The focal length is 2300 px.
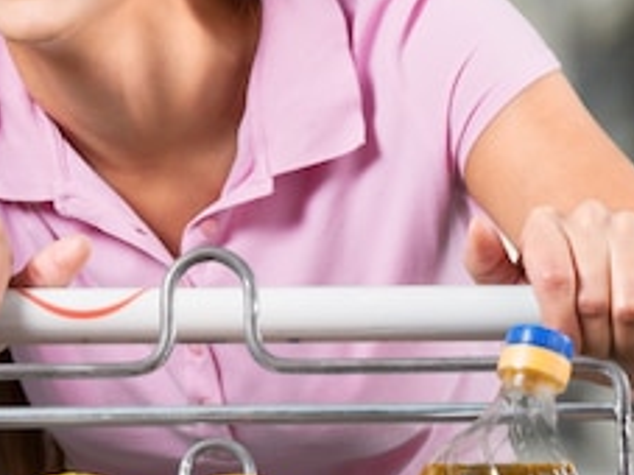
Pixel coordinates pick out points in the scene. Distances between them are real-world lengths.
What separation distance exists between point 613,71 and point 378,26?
7.24 metres

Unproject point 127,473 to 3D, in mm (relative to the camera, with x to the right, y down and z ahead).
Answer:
(-169, 209, 2054)

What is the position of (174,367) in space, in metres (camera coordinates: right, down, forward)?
(-0.13, 0.12, 2.06)

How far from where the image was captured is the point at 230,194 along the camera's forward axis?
2.10 metres

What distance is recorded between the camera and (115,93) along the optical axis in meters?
2.19

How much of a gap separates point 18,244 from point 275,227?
0.24 metres

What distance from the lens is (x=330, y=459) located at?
6.67 feet

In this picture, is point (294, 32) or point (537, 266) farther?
point (294, 32)

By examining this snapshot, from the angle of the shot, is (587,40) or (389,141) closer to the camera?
(389,141)

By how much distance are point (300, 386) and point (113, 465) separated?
187 millimetres

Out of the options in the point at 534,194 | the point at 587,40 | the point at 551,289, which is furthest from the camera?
the point at 587,40

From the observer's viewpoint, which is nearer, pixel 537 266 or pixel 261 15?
pixel 537 266

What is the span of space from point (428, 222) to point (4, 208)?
0.40m

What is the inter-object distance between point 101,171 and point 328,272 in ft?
0.83

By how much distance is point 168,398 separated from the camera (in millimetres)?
2040

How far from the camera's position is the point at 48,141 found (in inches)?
84.8

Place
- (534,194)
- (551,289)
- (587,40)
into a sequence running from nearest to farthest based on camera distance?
(551,289) → (534,194) → (587,40)

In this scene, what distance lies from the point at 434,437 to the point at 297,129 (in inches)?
12.2

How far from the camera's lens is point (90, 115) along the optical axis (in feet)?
7.24

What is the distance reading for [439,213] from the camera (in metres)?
2.18

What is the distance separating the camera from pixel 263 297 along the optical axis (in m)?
1.42

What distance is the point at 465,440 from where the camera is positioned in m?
1.32

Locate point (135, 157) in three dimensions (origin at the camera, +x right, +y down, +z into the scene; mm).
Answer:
(-176, -77, 2223)
